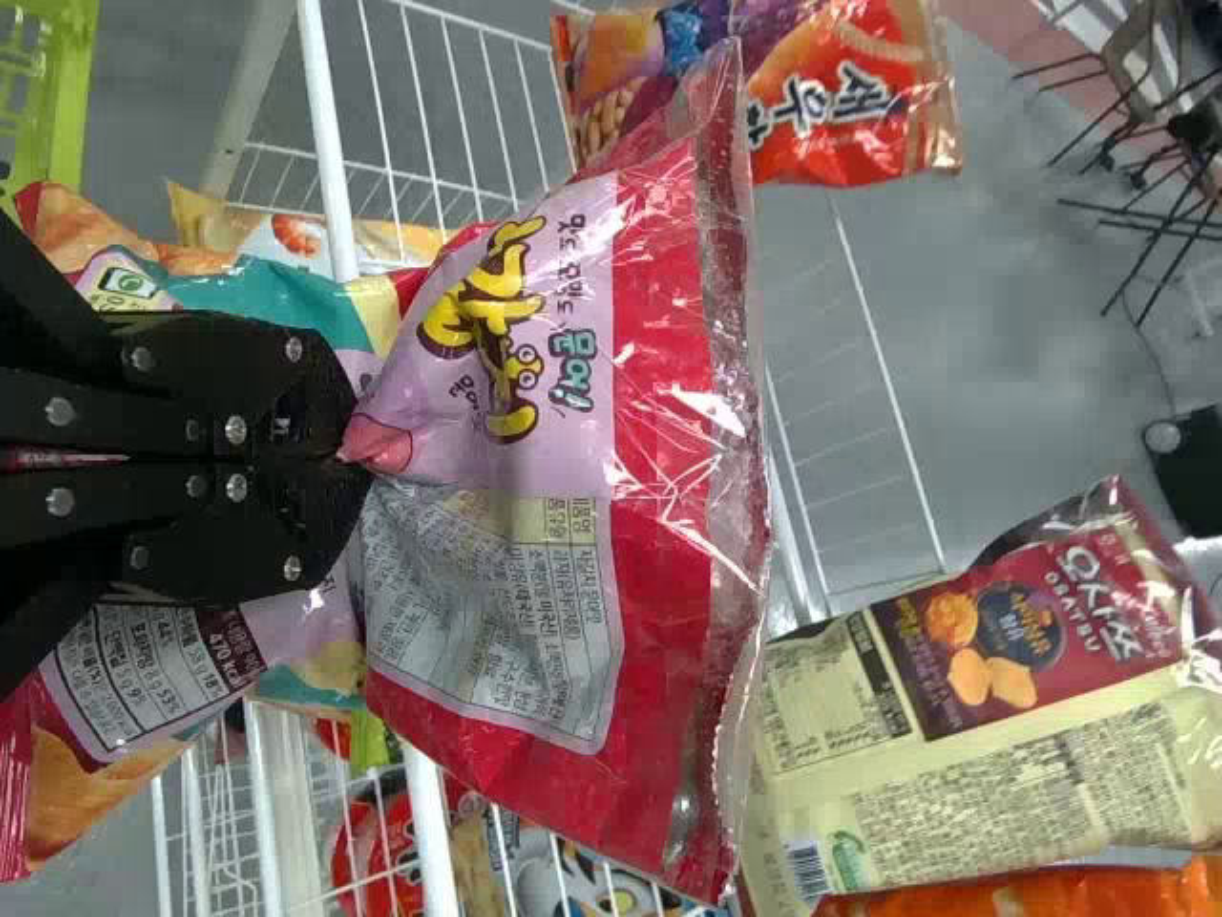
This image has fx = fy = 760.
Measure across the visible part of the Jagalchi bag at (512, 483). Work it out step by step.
Real size ≈ 8.4 cm
Opposite edges: (371, 491), (762, 470)
Apparent size = √((762 − 371)² + (491 − 470)²) = 392 px
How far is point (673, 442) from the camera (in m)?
0.144
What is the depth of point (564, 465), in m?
0.142
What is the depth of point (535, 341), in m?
0.145
